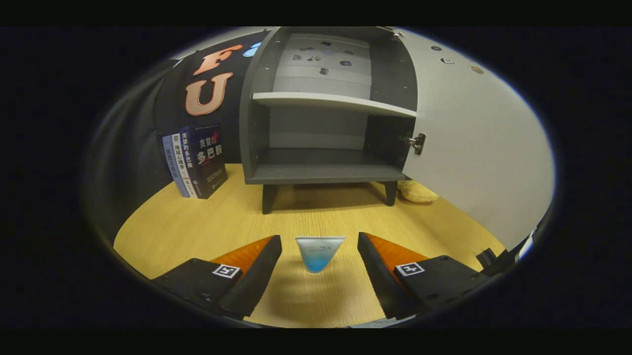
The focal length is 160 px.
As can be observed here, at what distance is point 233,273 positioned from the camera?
2.70 inches

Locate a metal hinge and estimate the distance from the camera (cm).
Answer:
[416,143], 37.6 cm

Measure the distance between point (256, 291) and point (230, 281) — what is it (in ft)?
0.07

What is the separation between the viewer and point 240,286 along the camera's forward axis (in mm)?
62

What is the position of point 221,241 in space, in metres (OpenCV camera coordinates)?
(-0.219, 0.149, 0.293)

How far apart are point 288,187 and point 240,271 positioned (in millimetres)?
479

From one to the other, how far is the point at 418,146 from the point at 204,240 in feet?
1.99

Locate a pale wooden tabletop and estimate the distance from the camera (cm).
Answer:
(197, 222), 33.0 cm

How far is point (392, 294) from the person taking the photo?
61mm

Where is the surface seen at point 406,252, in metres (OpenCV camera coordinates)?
(0.066, 0.060, 0.100)

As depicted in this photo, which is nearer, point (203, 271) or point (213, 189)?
point (203, 271)

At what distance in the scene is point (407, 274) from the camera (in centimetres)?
6.7

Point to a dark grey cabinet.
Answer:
(321,108)

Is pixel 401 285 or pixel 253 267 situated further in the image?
pixel 253 267

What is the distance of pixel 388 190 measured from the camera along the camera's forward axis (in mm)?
473

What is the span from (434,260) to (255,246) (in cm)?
13.7

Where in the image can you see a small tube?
(319, 252)

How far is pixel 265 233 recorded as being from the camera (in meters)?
0.34

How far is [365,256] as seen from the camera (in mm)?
123

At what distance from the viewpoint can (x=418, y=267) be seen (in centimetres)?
7.1

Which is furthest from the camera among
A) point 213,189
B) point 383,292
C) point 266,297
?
point 213,189
